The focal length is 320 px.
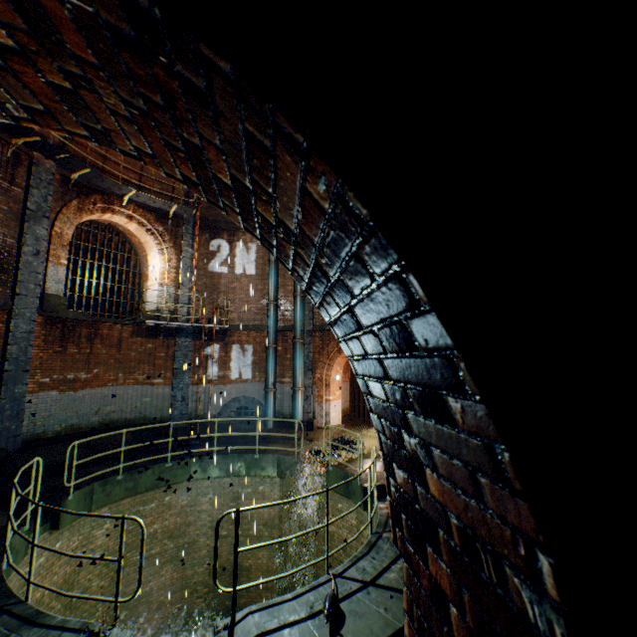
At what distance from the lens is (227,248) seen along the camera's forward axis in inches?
608

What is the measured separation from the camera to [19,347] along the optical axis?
9.64 metres

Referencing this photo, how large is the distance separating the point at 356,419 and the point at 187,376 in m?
8.53

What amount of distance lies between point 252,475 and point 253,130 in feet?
40.9

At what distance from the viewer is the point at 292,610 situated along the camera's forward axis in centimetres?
412

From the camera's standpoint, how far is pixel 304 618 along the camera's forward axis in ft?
13.1

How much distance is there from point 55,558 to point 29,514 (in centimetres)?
229

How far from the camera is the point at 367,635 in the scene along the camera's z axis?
3754 millimetres

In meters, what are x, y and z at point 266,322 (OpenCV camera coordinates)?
(-2.50, 0.21, 15.27)

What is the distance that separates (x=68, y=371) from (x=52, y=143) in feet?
24.1

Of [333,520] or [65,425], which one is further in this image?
[65,425]

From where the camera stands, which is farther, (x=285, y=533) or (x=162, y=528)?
(x=285, y=533)

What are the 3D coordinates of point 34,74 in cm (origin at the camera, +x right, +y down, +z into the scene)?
(-77, -67, 87)

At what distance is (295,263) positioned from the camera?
1096mm

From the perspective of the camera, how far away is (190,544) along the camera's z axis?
10617mm

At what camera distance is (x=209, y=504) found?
11.0 meters

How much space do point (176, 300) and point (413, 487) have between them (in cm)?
1482

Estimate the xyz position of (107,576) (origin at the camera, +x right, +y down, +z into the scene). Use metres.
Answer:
(-5.88, 7.22, 8.90)

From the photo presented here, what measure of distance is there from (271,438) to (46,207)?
11.4 metres

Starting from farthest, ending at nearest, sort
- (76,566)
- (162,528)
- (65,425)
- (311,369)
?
(311,369) → (65,425) → (162,528) → (76,566)

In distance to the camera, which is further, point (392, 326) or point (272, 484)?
point (272, 484)

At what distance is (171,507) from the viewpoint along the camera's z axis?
34.1 feet

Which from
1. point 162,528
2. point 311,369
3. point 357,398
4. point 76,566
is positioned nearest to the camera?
point 76,566
